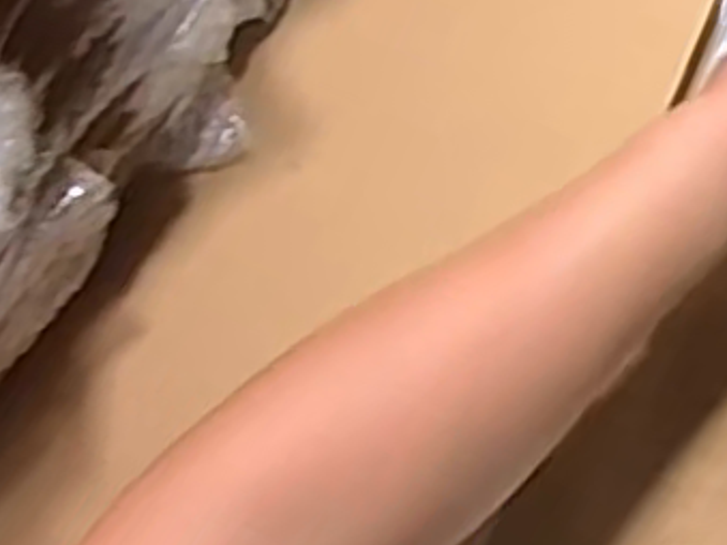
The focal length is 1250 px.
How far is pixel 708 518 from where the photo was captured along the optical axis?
19.56 inches

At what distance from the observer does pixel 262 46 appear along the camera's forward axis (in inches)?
22.67

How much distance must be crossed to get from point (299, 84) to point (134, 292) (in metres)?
0.121

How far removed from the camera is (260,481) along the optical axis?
1.134ft

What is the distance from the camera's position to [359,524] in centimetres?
35.6

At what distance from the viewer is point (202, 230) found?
21.32 inches

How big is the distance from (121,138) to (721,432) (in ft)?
0.890

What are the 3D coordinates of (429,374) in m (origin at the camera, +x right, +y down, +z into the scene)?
(0.020, 0.029, 0.373)

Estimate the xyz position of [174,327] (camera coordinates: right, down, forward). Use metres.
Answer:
(-0.081, 0.023, 0.538)

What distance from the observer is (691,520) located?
1.635 feet

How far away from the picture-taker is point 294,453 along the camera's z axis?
351mm

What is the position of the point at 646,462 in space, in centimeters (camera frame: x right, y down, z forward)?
(11.2, 7.4, 50.4)

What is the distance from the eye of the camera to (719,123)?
424 millimetres

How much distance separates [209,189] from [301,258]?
5.6cm

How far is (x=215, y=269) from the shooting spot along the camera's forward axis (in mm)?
548
